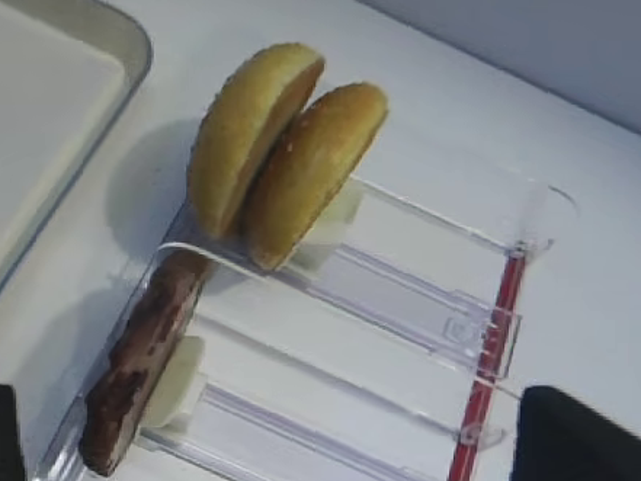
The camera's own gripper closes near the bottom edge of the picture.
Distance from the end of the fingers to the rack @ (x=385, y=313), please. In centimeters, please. approx 25.3 cm
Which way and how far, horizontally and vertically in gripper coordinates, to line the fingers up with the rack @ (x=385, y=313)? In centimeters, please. 6.0 cm right; 7.9 cm down
